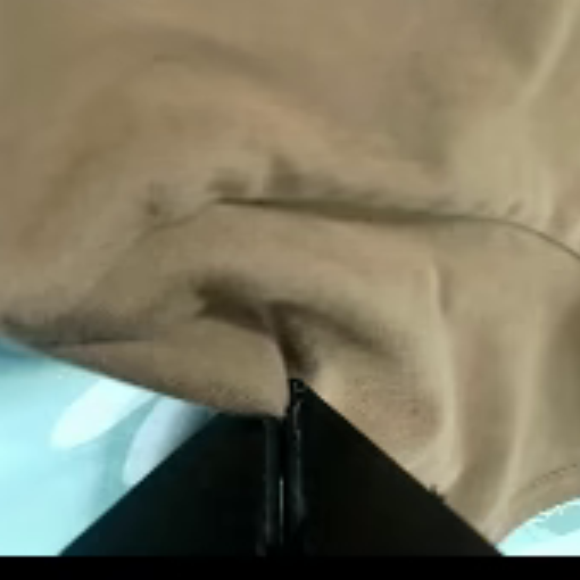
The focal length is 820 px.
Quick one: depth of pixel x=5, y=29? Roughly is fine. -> It's about 12 centimetres away.
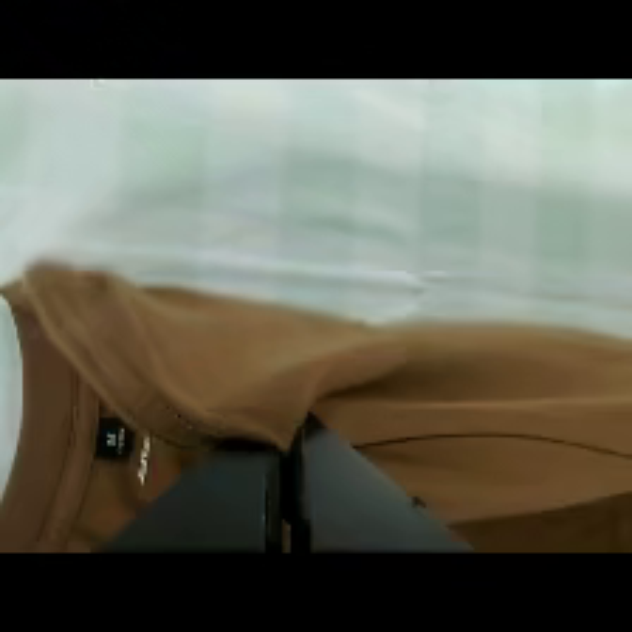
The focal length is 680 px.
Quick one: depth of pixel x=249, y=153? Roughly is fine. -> It's about 33 centimetres away.
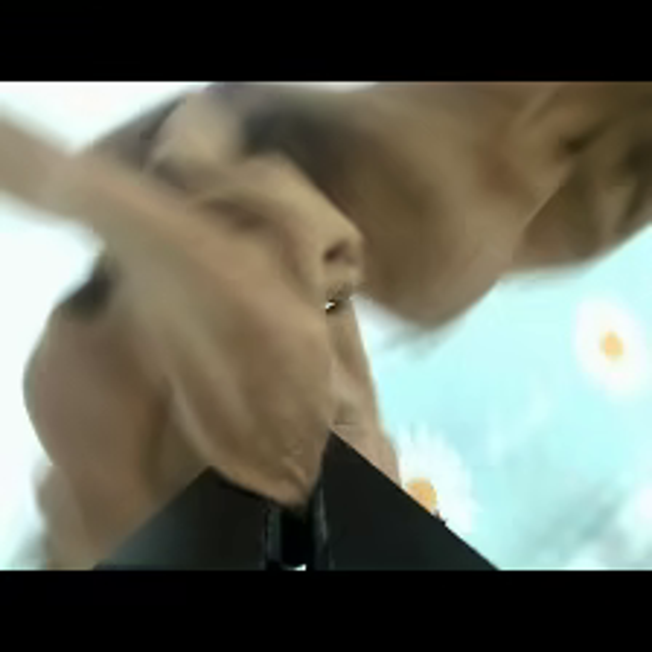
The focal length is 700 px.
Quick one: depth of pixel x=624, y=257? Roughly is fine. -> It's about 80 centimetres away.
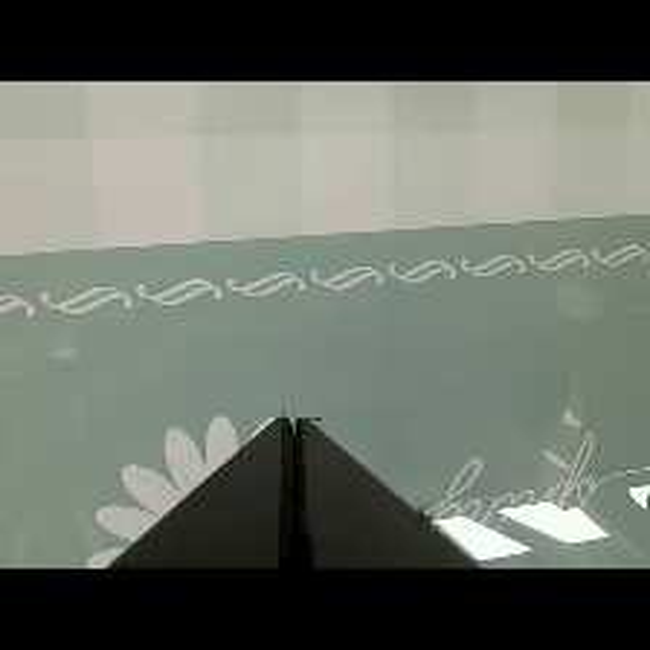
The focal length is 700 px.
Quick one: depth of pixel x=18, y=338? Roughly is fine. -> It's about 26 centimetres away.
